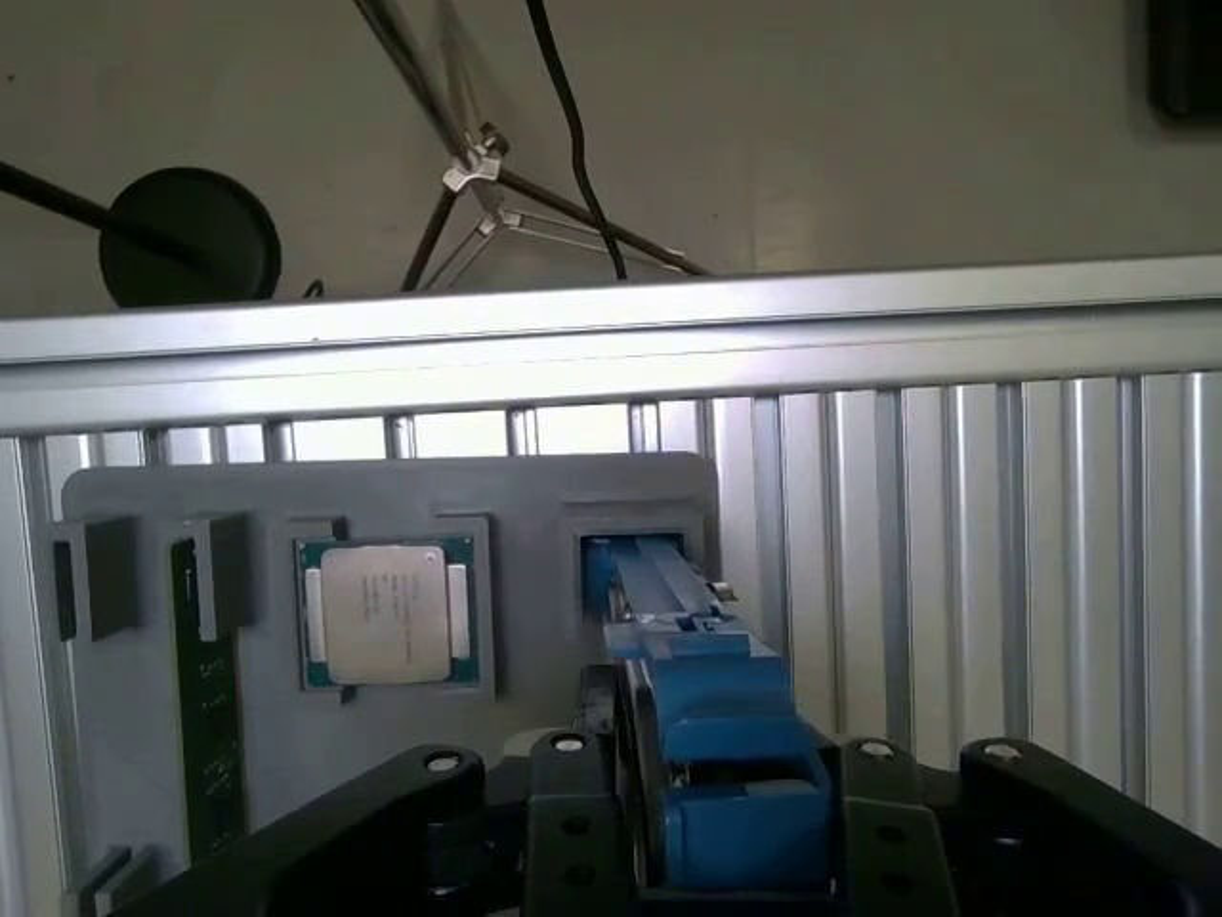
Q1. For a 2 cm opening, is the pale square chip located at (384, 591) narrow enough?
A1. no

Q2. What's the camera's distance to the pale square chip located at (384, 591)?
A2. approx. 22.2 cm

